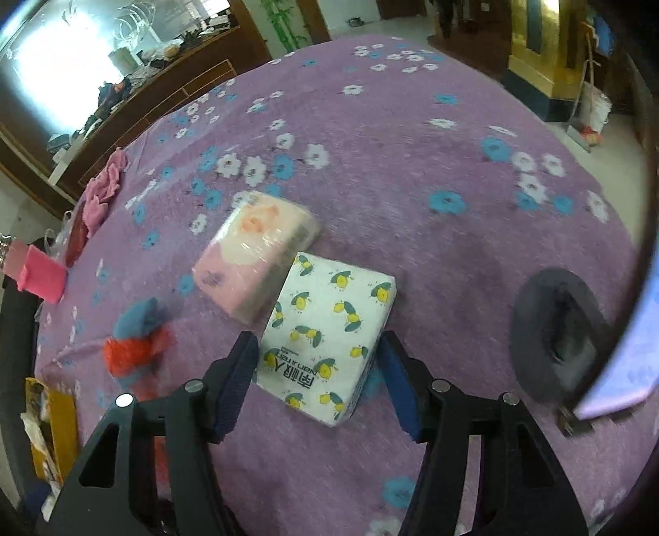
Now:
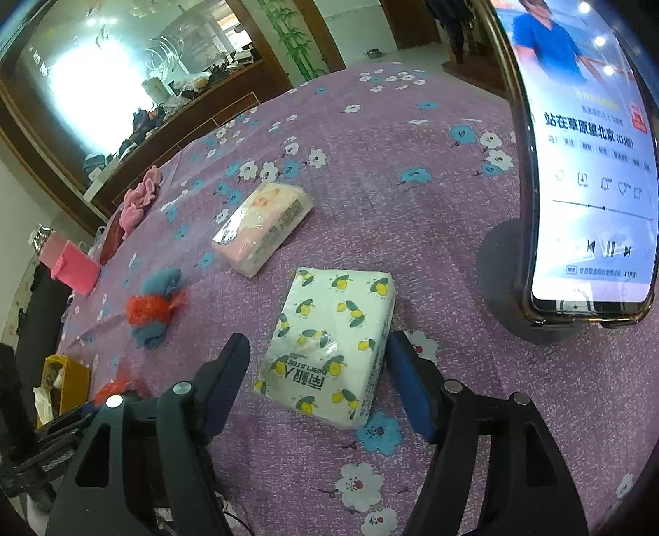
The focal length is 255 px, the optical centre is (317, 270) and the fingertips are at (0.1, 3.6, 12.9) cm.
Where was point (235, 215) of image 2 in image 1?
[220, 237]
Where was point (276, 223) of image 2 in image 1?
[278, 259]
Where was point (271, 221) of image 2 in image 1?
[271, 258]
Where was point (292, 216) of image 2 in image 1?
[294, 246]
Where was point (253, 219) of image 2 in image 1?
[246, 251]
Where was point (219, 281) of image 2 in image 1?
[208, 322]
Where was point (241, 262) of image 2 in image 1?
[235, 311]
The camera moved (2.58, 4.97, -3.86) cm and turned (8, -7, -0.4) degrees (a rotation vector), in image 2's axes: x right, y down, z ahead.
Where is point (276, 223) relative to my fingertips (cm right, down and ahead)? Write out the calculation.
Match in image 1: (278, 259)
Lens distortion: small
Corrected for the turn = (278, 259) rotated by (-8, 7, 0.4) degrees = (309, 294)
Parallax in y = 294 − 223 = 71 px
Pixels from centre = 294 − 270 = 24 px
Depth = (focal length × move down − pixels from centre × move ahead) / parallax = (255 × 4.97 − 24 × (-3.86)) / 71 = (1267.35 − (-92.64)) / 71 = 1359.99 / 71 = 19.2 cm
Right of the camera = (x − centre x) × depth / focal length = (276 − 317) × 19.2 / 255 = -3.1 cm
Down from the camera = (y − centre y) × depth / focal length = (223 − 270) × 19.2 / 255 = -3.5 cm
From the fingertips = (right, down, depth) − fingertips = (-3.1, -3.5, 19.2) − (0.1, 3.6, 12.9) = (-3.2, -7.1, 6.3) cm
Between the fingers? no
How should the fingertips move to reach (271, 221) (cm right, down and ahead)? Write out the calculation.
Match in image 1: (271, 258)
Lens distortion: small
Corrected for the turn = (271, 258) rotated by (-8, 7, 0.4) degrees = (303, 293)
Parallax in y = 293 − 221 = 72 px
Pixels from centre = 293 − 270 = 23 px
Depth = (focal length × move down − pixels from centre × move ahead) / parallax = (255 × 4.97 − 23 × (-3.86)) / 72 = (1267.35 − (-88.78)) / 72 = 1356.13 / 72 = 18.8 cm
Right of the camera = (x − centre x) × depth / focal length = (271 − 317) × 18.8 / 255 = -3.4 cm
Down from the camera = (y − centre y) × depth / focal length = (221 − 270) × 18.8 / 255 = -3.6 cm
From the fingertips = (right, down, depth) − fingertips = (-3.4, -3.6, 18.8) − (0.1, 3.6, 12.9) = (-3.5, -7.2, 5.9) cm
Between the fingers? no
